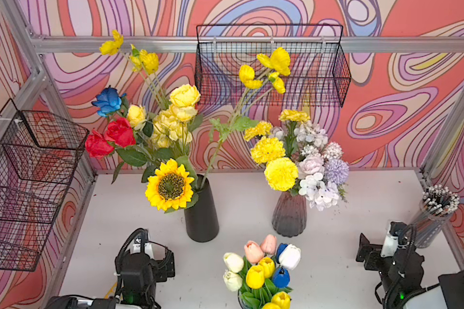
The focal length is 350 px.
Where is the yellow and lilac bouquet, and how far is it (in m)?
(295, 152), 0.919 m
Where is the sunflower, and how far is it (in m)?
(170, 186), 0.669 m
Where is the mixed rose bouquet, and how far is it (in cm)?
(161, 124), 76.4 cm
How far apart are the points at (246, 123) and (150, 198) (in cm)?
29.4
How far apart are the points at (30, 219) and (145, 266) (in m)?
0.277
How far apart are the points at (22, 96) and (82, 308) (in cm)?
62.3
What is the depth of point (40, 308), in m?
0.964
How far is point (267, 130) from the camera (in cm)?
84.5
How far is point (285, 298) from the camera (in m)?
0.619
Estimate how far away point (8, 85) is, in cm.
84.5
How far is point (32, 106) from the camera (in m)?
0.866
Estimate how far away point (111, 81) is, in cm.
100.6
